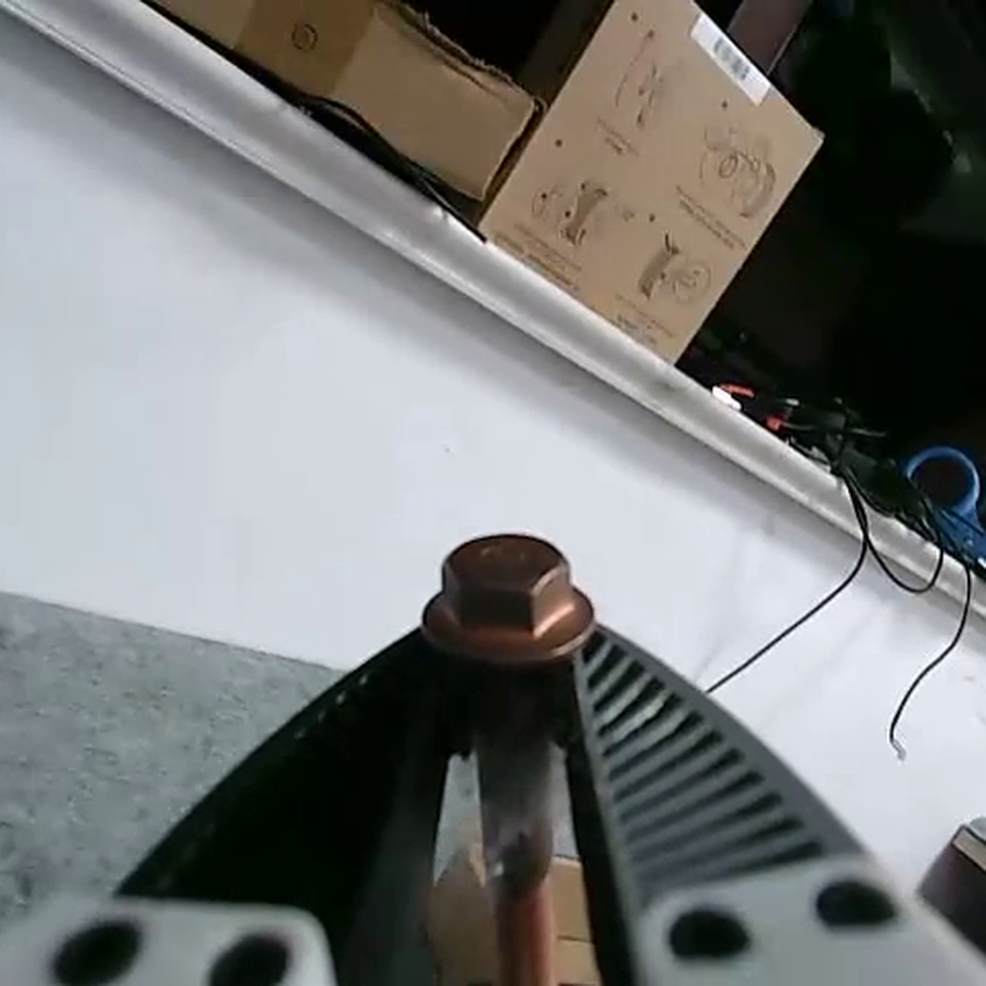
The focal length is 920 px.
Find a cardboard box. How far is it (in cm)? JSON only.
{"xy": [666, 153], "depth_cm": 55.9}
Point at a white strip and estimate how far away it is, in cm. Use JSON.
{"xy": [118, 35], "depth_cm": 34.9}
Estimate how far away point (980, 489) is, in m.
1.048
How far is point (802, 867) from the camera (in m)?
0.081
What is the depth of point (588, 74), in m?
0.515
